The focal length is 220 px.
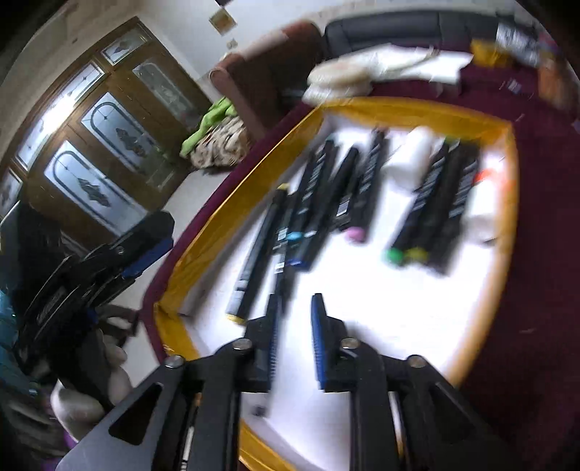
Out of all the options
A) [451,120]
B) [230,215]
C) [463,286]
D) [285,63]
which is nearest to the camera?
[463,286]

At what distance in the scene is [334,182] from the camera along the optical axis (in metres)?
0.184

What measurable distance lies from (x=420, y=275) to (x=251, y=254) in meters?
0.133

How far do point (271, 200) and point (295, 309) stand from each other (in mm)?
123

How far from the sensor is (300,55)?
107.2 centimetres

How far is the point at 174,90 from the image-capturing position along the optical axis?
201.3cm

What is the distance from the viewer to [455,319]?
96 millimetres

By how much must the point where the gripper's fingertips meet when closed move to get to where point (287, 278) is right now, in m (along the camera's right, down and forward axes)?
(-0.004, -0.011, 0.038)

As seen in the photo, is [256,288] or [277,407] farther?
[256,288]

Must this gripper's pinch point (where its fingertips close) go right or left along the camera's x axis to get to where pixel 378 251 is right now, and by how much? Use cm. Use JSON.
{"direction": "right", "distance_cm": 5.8}

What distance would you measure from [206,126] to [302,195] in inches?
80.75

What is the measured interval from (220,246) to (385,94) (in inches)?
12.12

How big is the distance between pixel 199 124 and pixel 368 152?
2993 millimetres

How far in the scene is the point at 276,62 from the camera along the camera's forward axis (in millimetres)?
1006

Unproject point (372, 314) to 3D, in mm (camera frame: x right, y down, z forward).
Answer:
(49, 42, 124)

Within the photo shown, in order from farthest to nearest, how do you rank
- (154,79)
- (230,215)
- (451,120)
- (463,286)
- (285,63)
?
(154,79), (285,63), (230,215), (451,120), (463,286)

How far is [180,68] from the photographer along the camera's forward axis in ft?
6.329

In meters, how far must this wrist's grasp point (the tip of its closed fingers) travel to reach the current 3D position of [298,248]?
0.053

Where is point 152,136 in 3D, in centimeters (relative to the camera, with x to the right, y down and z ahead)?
(-166.9, -130.3, 206.9)

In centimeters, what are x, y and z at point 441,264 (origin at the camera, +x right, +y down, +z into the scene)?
(8.7, 1.1, 10.8)

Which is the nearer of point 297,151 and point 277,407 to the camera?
point 277,407

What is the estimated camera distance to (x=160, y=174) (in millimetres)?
2312

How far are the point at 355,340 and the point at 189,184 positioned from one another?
2702mm

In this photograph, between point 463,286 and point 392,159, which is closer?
point 463,286

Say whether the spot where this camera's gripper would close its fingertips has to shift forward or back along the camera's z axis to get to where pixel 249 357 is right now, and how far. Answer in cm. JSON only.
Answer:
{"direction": "back", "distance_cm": 5.6}

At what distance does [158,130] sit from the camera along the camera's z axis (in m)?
2.087

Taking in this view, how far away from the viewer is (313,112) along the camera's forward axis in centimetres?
22.9
